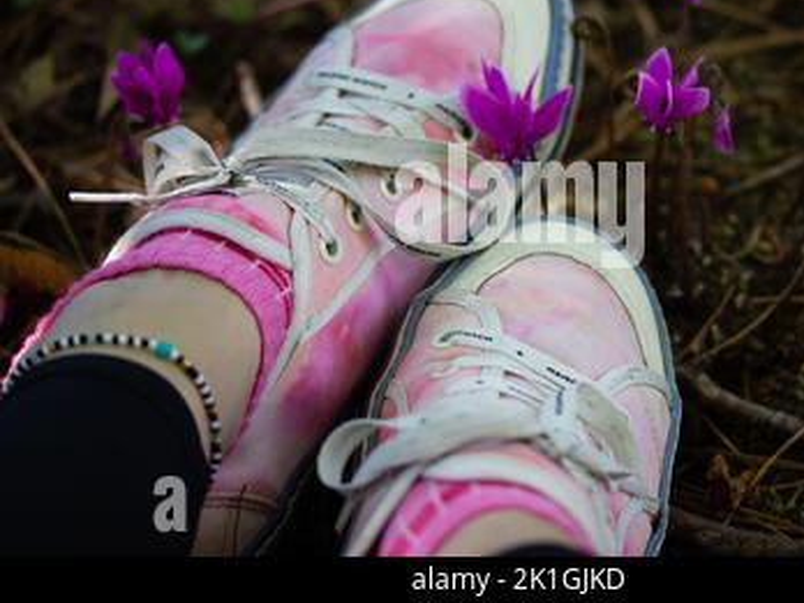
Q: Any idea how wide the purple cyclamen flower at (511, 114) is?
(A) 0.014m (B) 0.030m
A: B
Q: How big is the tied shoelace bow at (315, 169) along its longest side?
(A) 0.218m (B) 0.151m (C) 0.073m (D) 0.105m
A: B
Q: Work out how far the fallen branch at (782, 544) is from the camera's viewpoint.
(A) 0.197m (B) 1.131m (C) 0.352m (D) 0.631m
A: D
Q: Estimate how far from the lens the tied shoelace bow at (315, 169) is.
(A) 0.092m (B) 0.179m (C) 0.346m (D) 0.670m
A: D
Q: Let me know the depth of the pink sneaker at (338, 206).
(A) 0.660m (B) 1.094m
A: A
